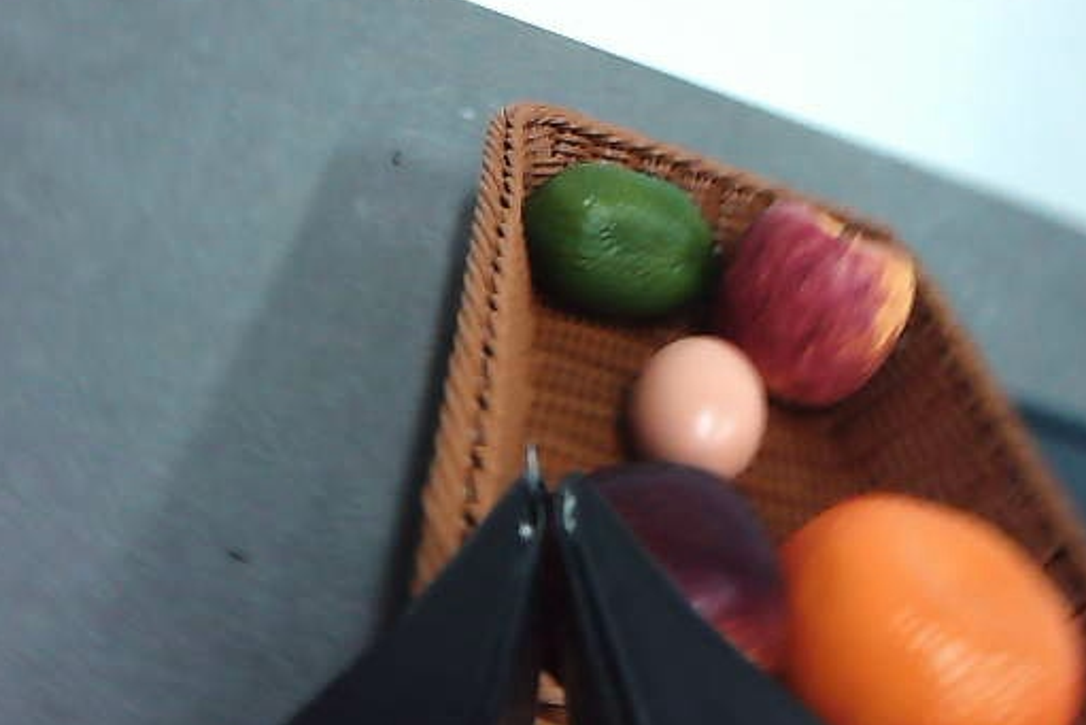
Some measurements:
Input: A pointer held at the orange fruit at pixel (936, 651) should indicate the egg at pixel (698, 400). Which way in the image does it aim horizontally, left or right? Answer in JSON.
Output: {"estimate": "left"}
Input: Cutting a taut straight cable from the camera to each object, which object, the orange fruit at pixel (936, 651) or the apple at pixel (817, 294), gets the shorter cable? Answer in JSON.
Output: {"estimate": "the orange fruit"}
Input: If the wrist turned the camera toward the orange fruit at pixel (936, 651), would it be turning left or right? Answer in JSON.
Output: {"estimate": "right"}
Input: Which of the apple at pixel (817, 294) or the orange fruit at pixel (936, 651) would a wiper moving downward from the image's top border reach sooner? Answer in JSON.
Output: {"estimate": "the apple"}
Input: If y increases upward from the bottom of the image, is the y of the orange fruit at pixel (936, 651) minus the y of the egg at pixel (698, 400) negative or positive? Answer in JSON.
Output: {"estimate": "negative"}
